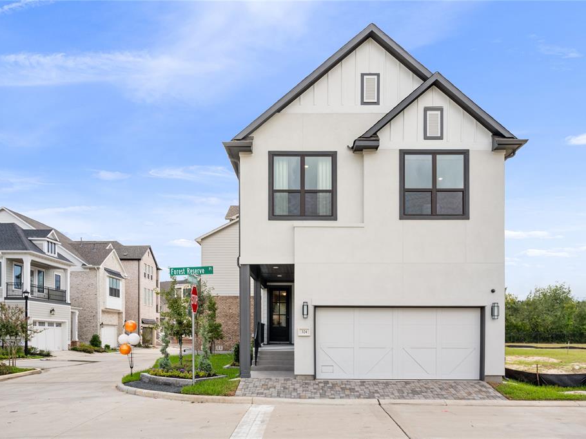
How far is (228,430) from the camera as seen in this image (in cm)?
1017

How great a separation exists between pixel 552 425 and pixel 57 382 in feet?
49.7

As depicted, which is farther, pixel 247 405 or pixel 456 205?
pixel 456 205

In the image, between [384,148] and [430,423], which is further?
[384,148]

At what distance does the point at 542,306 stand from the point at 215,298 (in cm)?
2150

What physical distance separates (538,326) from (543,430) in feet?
91.1

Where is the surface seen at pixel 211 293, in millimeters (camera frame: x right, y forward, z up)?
(-4109, 29780, -3735)

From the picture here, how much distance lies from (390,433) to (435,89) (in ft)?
32.1

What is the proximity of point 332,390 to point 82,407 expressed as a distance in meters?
5.79

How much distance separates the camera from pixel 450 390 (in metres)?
14.6

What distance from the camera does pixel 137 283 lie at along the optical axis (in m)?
55.6

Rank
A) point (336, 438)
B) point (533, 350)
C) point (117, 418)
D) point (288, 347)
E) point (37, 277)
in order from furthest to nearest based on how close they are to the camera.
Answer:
1. point (37, 277)
2. point (533, 350)
3. point (288, 347)
4. point (117, 418)
5. point (336, 438)

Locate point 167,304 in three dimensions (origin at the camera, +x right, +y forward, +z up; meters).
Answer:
(-4.05, 18.97, -2.73)

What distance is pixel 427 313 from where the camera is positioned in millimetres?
15990

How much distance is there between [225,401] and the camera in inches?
525

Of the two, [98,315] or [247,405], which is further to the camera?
[98,315]

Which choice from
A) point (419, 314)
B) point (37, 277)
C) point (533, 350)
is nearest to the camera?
point (419, 314)

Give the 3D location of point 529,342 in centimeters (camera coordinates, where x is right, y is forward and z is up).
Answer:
(1462, 3621, -762)

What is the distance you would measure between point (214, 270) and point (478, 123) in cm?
1721

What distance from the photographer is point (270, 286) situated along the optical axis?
24367 millimetres

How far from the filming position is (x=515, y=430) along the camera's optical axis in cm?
1036

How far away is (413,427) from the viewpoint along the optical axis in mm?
10571

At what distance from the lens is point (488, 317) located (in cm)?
1572
